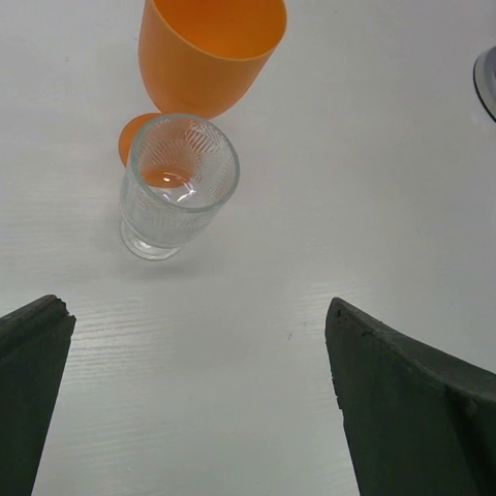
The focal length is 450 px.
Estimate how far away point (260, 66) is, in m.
0.261
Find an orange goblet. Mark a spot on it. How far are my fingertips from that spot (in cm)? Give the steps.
Where the fingertips would meet: at (195, 303), depth: about 14.9 cm
Orange goblet: at (202, 25), depth: about 29.5 cm
Forward = object depth - fingertip depth = 29.5 - 14.9 = 14.6 cm
Right of the fingertips: about 0.0 cm
Down from the fingertips: about -16.7 cm
Total distance = sqrt(forward^2 + right^2 + down^2) = sqrt(14.6^2 + 0.0^2 + (-16.7)^2) = 22.2 cm
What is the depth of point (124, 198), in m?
0.297
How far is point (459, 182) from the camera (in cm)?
49.5
